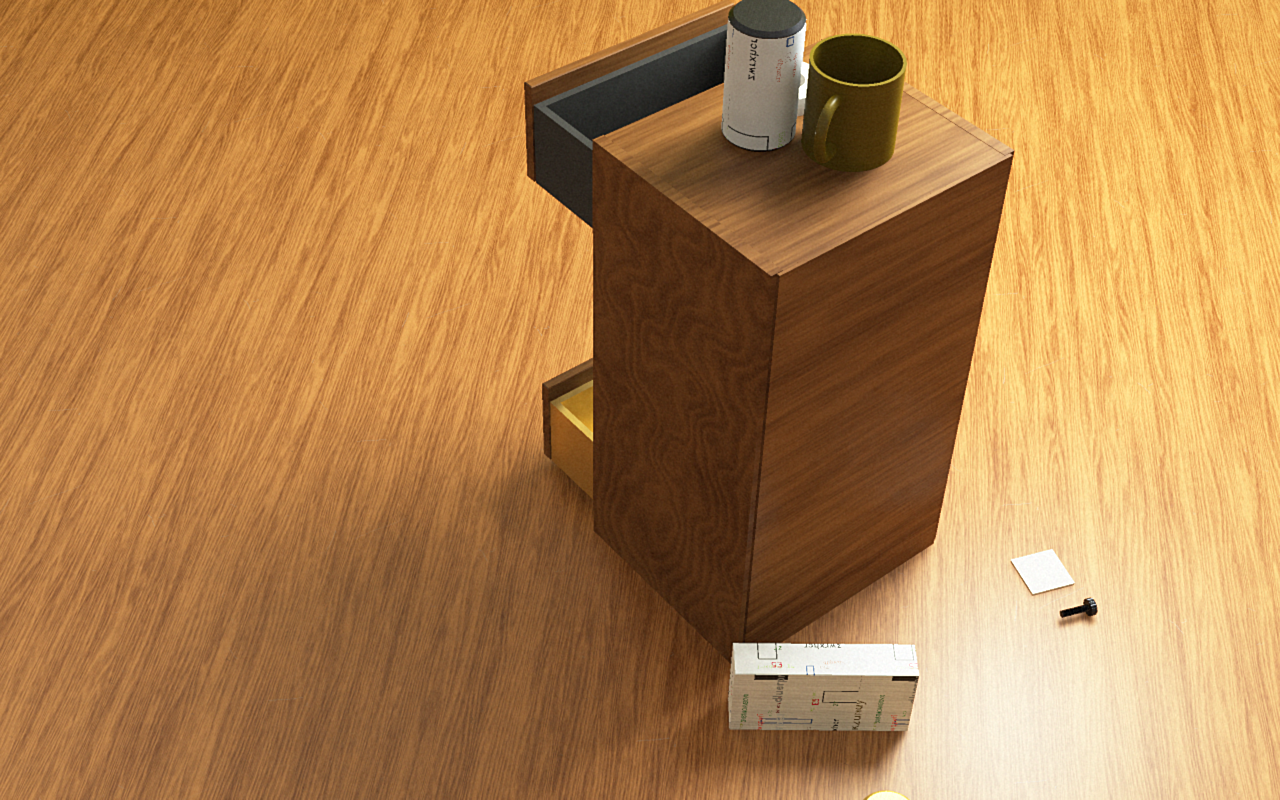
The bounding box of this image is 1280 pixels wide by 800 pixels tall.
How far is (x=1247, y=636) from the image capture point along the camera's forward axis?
1787mm

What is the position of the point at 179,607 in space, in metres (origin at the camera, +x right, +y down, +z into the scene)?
(-0.480, 0.216, 1.790)

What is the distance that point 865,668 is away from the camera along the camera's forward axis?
1.636 metres

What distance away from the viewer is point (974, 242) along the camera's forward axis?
156.1cm

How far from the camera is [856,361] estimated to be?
1.546 meters

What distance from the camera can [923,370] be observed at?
1.636 metres

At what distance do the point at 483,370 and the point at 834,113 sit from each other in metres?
0.728

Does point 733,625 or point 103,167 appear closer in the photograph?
point 733,625

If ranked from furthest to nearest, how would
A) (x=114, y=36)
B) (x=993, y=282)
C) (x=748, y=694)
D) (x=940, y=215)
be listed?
(x=114, y=36) > (x=993, y=282) > (x=748, y=694) > (x=940, y=215)

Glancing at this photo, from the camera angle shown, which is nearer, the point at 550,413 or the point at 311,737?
the point at 311,737

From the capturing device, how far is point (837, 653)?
5.408 feet

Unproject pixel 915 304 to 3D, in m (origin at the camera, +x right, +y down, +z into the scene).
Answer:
(0.249, -0.086, 1.556)

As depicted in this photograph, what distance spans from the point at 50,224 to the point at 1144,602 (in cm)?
144.5

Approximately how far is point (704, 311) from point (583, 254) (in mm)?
749

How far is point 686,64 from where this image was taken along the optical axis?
1716mm

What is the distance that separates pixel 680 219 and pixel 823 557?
432 mm

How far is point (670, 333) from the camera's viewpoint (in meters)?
1.559
